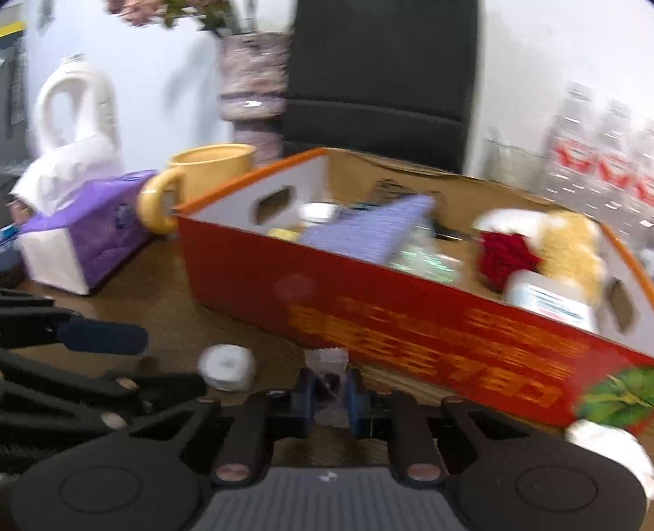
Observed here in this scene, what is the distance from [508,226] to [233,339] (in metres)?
0.234

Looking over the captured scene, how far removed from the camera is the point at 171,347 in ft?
0.601

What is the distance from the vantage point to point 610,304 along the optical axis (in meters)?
0.197

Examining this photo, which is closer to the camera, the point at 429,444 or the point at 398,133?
the point at 429,444

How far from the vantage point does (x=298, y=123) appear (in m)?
0.421

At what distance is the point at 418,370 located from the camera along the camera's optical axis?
160 millimetres

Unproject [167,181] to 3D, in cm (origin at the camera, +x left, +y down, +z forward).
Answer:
(15.1, -8.4, 27.7)

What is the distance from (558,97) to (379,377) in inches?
17.29

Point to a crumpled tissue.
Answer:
(609, 453)

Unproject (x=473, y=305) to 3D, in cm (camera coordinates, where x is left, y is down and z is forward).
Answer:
(-6.1, 1.6, 12.6)

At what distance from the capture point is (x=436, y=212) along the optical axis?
334 millimetres

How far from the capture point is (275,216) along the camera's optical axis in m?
0.292

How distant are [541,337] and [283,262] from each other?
0.419 ft

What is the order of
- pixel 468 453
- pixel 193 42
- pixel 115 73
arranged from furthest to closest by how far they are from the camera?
pixel 115 73 → pixel 193 42 → pixel 468 453

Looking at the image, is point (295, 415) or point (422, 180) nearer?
point (295, 415)

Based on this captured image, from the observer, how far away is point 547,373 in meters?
0.123

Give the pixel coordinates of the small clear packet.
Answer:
[326, 370]

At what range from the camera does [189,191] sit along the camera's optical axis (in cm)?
29.9

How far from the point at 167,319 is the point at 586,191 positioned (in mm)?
479
